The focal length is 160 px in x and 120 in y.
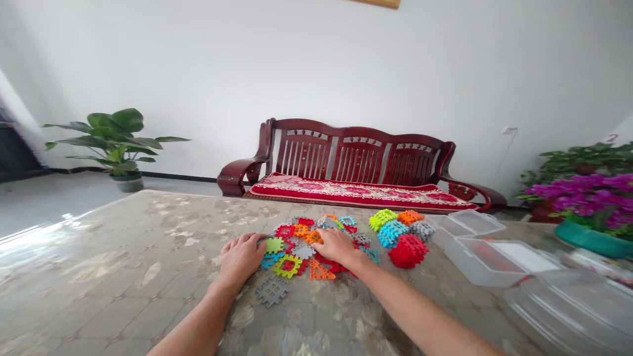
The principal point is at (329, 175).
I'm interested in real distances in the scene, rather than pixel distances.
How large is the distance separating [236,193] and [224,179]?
0.132 meters

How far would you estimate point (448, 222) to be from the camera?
1.955 feet

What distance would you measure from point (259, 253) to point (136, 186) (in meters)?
1.977

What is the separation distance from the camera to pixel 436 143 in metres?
1.480

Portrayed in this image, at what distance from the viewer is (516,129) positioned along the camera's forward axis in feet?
4.815

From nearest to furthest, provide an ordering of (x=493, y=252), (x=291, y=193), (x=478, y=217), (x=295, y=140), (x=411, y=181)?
1. (x=493, y=252)
2. (x=478, y=217)
3. (x=291, y=193)
4. (x=295, y=140)
5. (x=411, y=181)

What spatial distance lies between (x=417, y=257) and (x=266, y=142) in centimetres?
133.5

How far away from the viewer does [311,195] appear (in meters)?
0.974

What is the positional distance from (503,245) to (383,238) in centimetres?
33.4

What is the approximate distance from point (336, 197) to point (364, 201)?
0.186m

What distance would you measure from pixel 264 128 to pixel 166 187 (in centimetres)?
128.3

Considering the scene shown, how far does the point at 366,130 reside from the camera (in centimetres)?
138.5

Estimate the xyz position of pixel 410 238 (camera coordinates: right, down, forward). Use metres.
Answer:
(0.213, 0.218, 0.408)

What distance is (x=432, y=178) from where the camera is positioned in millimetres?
1533

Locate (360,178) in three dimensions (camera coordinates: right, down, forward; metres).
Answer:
(0.300, 0.036, 1.464)

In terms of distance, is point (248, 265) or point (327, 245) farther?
point (327, 245)

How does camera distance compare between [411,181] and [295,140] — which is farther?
[411,181]

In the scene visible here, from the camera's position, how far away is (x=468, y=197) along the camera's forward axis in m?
1.191

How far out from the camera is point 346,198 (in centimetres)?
100.3

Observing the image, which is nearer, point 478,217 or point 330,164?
point 478,217

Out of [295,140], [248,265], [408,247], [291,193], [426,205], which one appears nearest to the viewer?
[248,265]

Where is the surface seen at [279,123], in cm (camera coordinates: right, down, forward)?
(-39.8, -56.2, 125.3)

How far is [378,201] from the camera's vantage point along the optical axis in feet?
3.327
